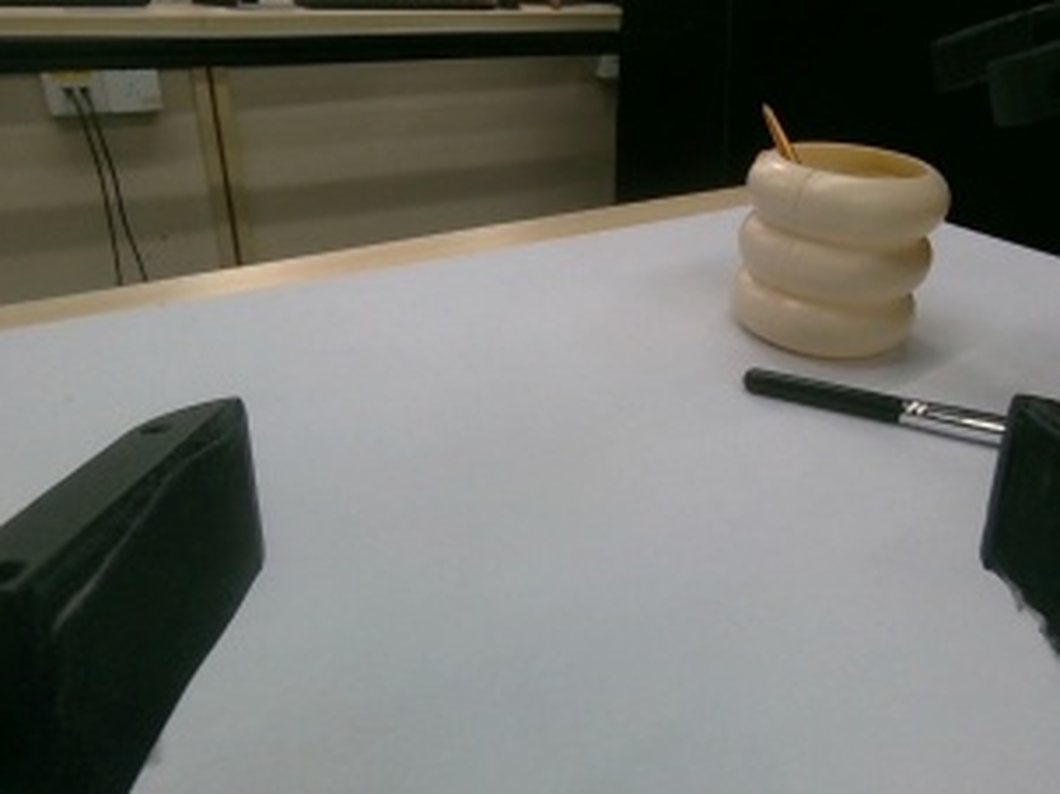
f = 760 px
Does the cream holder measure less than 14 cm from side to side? Yes
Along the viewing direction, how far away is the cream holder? Approximately 37.0 cm
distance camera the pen Approximately 34.9 cm
